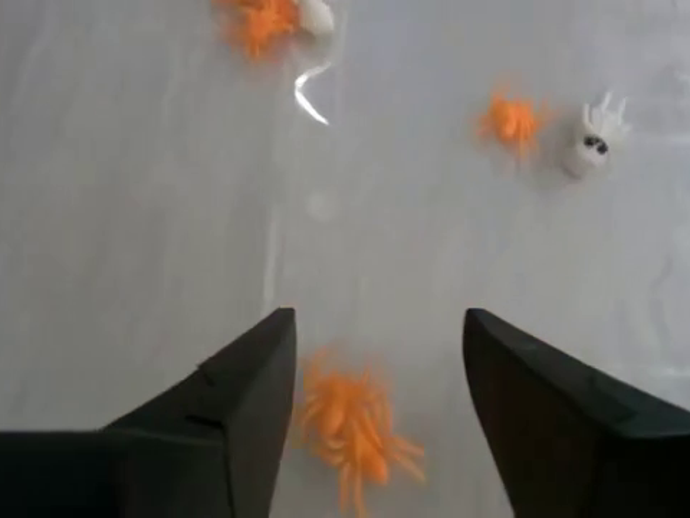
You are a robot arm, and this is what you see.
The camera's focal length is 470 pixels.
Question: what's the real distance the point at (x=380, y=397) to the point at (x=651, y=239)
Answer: 11.1 centimeters

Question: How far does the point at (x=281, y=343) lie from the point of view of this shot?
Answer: 8.7 centimeters

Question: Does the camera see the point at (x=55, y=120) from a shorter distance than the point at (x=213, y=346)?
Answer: no

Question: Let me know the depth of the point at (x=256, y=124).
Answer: 17.1 centimeters

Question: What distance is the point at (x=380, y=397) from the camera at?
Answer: 13.9 centimeters

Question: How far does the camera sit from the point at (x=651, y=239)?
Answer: 16.2 centimeters

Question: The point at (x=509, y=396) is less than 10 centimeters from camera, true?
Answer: yes

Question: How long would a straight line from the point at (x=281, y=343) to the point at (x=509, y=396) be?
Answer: 4.3 centimeters

